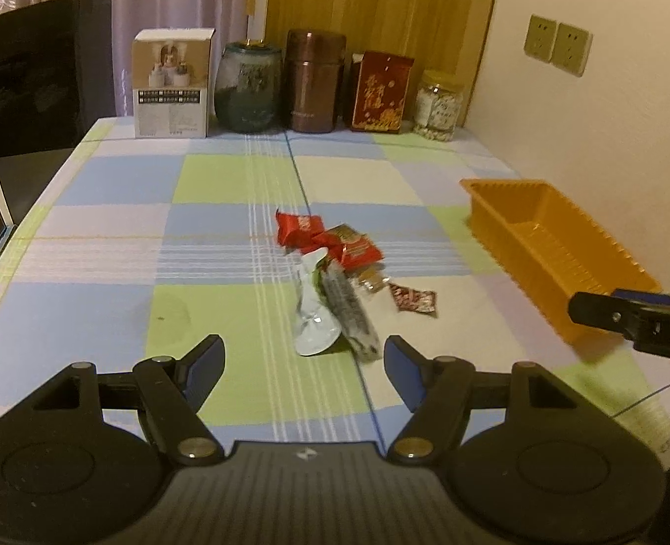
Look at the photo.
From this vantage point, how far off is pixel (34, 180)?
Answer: 701mm
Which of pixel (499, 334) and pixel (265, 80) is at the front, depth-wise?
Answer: pixel (499, 334)
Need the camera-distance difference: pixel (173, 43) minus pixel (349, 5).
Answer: -132mm
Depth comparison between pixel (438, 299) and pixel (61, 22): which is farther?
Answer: pixel (61, 22)
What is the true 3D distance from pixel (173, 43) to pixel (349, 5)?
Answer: 356mm
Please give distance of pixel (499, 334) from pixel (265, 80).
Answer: 536mm
